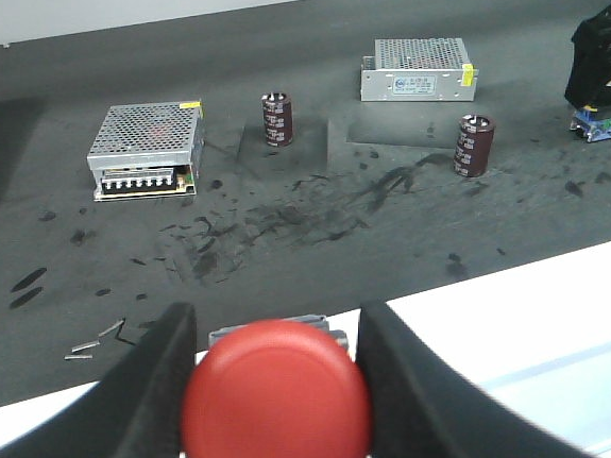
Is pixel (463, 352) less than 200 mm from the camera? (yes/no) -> no
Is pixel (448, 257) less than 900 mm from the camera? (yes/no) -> yes
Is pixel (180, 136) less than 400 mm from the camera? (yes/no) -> no
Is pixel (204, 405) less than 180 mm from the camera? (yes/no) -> yes
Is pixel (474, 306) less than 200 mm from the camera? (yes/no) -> no
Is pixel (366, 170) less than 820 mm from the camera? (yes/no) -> yes
